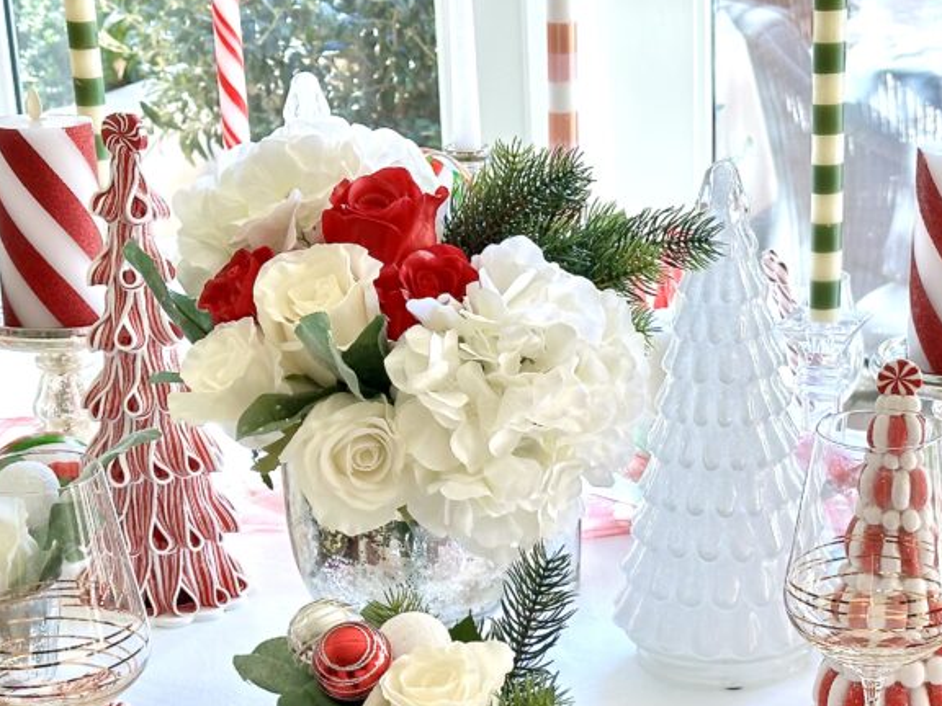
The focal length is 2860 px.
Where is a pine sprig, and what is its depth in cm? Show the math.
Position in the image: (581, 223)
Endpoints: (470, 185), (707, 262)
Apparent size = √((707 - 470)² + (262 - 185)²) = 249 px
Real size ≈ 13.0 cm
Distance from the camera = focal length · real size / apparent size = 2860 · 13.0 / 249 = 149.3 cm
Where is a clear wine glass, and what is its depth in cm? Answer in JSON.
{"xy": [53, 665], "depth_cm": 134.0}
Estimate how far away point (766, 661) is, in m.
1.560
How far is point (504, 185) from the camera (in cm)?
147.8
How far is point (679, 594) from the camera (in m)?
1.553
